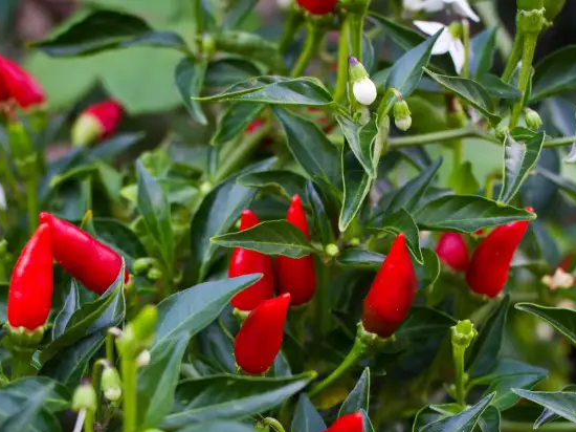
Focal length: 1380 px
**Question:** Distance of the pointed red pepper near (296, 267) from the lens, in inches? Round it.
**Answer:** 14

**Question:** Tell me which of the spot at (36, 310) and the spot at (228, 70) sits nearer to the lens.
**Answer:** spot at (36, 310)

**Question:** Could you work out the distance between the spot at (36, 310) and the pointed red pepper near (296, 267), in inches? Round it.
**Answer:** 3

**Question:** Depth estimate for the spot at (422, 353), please. [inches] Round it.
**Answer:** 14

**Question:** how far is it the spot at (422, 353) to the spot at (403, 391)
[inches] Round it.
**Answer:** 1

